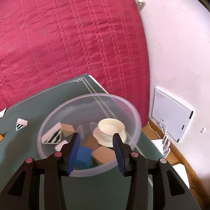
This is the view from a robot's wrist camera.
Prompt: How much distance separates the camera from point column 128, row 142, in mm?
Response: 179 mm

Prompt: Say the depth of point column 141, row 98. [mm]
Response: 839 mm

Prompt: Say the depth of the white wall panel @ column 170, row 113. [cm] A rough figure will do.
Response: 67 cm

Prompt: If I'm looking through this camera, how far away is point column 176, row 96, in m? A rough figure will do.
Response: 0.58 m

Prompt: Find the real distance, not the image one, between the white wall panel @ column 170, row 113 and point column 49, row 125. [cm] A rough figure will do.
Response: 80 cm

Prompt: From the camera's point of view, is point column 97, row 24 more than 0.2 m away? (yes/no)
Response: Yes

